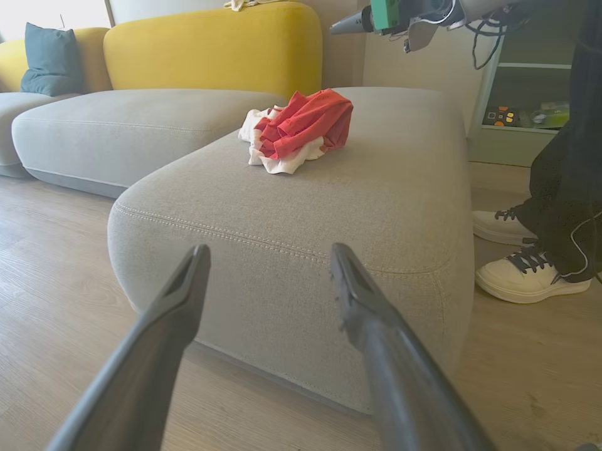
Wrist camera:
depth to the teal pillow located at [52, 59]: 1333 millimetres.
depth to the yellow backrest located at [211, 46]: 1190 millimetres.
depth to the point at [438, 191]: 439 millimetres.
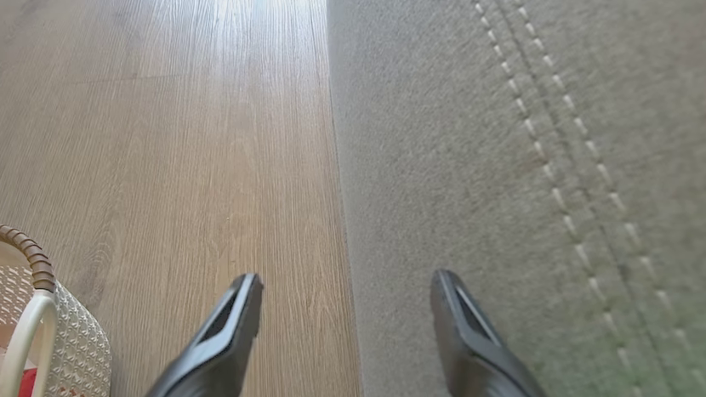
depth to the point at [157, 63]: 605 millimetres.
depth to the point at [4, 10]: 689 millimetres.
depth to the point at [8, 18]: 675 millimetres.
